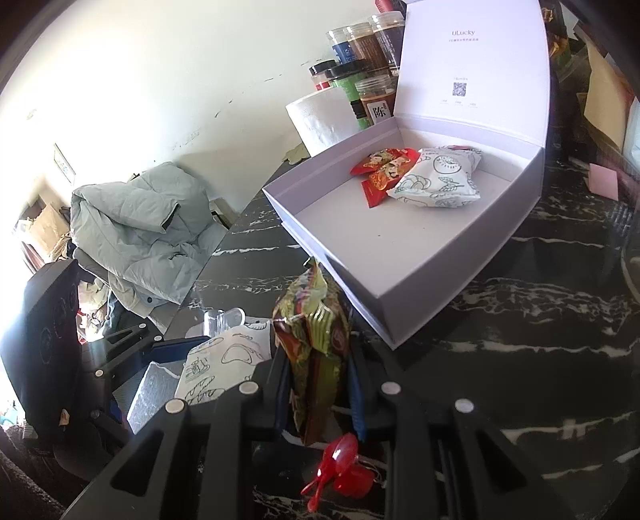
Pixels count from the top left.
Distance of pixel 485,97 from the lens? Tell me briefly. Relative to the camera, pixel 485,97 sits at a depth of 16.2 cm.
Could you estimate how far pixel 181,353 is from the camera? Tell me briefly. Pixel 181,353 lies at roughly 17.2 cm from the camera.
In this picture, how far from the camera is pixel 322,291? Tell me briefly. From the lens, pixel 322,291 is about 11.7 cm away.
